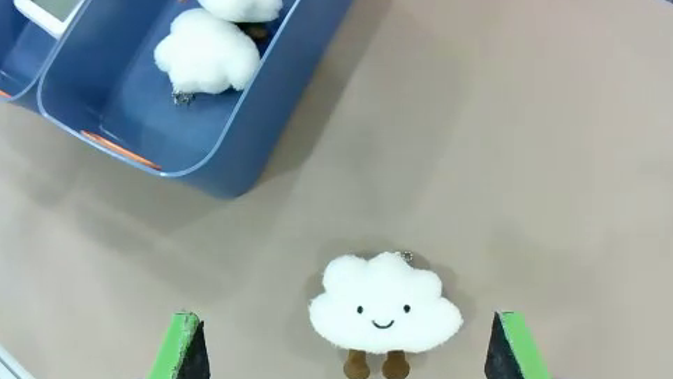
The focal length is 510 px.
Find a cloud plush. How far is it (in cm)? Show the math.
Pixel: (381, 305)
Endpoints: (310, 305), (446, 300)
Size in pixels = sqrt((446 - 310)^2 + (305 - 300)^2) = 136 px
Real size: about 9.6 cm
Distance = focal length * real size / size in pixels = 510 * 9.6 / 136 = 36.0 cm
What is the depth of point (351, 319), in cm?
33.6
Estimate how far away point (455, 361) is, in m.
0.354
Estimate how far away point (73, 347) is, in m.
0.423
